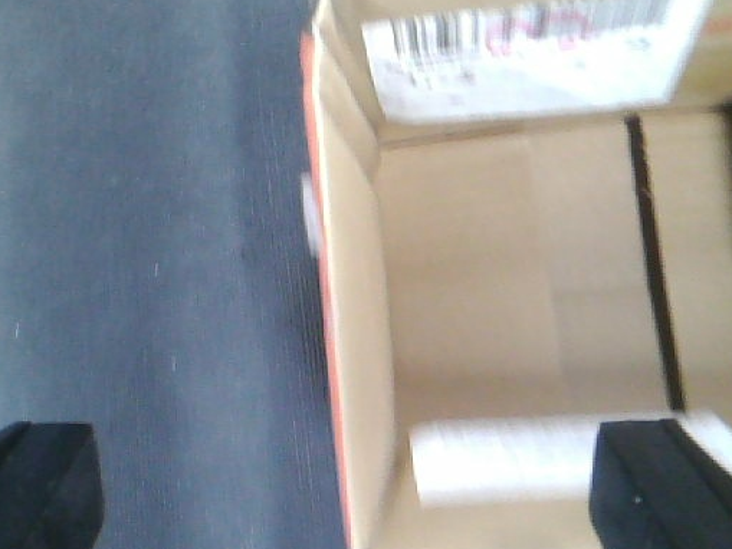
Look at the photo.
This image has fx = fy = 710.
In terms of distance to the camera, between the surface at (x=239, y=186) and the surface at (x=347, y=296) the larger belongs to the surface at (x=239, y=186).
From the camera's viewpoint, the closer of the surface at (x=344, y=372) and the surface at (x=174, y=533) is the surface at (x=344, y=372).
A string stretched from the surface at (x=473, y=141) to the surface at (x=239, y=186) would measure 11.1 cm.
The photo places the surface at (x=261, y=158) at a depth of 33.6 cm.
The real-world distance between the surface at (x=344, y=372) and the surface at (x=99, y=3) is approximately 25.6 cm.
